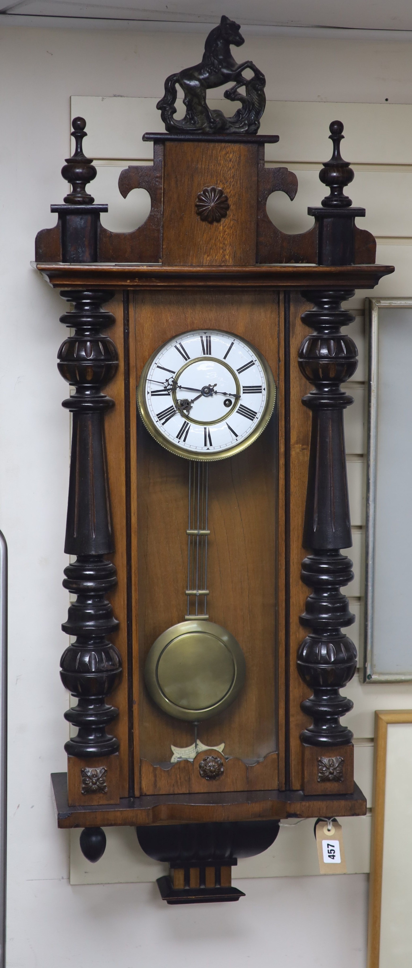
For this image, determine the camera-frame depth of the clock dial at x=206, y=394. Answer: 5.4 feet.
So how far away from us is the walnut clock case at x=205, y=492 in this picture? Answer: 5.6 feet.
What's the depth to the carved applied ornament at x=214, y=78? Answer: 5.4 feet.
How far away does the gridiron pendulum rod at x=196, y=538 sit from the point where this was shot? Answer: 5.6 feet.
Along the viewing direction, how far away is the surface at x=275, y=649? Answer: 5.6 feet.
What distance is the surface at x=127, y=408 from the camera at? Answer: 5.4 feet.
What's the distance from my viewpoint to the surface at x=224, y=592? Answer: 5.7 feet.
